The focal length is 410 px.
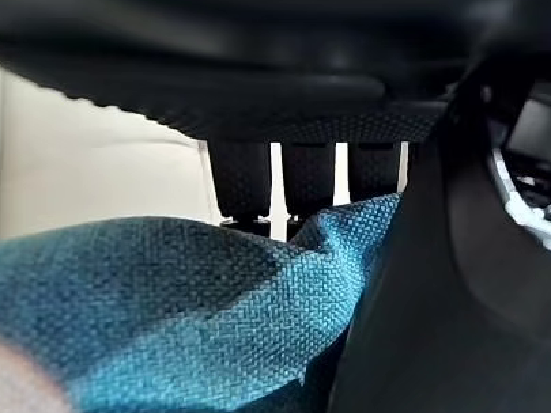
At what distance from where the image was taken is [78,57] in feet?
0.221

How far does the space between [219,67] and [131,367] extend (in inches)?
2.57

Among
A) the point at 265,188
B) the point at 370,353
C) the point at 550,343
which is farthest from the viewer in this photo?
the point at 265,188

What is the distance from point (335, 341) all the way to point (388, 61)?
0.059 meters

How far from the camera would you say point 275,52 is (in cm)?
6.4

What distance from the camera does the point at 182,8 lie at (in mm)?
55

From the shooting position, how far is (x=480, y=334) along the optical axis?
62mm

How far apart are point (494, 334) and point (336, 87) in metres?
0.049

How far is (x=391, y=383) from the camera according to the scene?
0.076 meters

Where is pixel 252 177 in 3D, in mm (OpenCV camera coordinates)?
(-5, -8, 108)

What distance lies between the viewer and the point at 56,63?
0.229 ft

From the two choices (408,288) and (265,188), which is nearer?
(408,288)

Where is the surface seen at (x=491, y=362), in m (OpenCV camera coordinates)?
(0.035, 0.025, 0.062)

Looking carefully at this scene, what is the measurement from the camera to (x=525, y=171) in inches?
2.35

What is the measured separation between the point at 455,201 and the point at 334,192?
0.247ft

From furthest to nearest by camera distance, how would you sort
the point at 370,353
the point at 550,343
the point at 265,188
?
the point at 265,188, the point at 370,353, the point at 550,343

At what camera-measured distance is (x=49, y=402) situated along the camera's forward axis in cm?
9.5

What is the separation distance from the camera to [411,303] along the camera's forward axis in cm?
7.1

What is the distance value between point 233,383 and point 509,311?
5.9cm

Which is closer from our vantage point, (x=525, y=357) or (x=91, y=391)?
(x=525, y=357)

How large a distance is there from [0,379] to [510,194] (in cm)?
10.3

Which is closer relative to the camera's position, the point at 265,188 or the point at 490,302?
the point at 490,302

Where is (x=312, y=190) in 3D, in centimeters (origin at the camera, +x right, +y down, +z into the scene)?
(1.2, -0.5, 13.0)
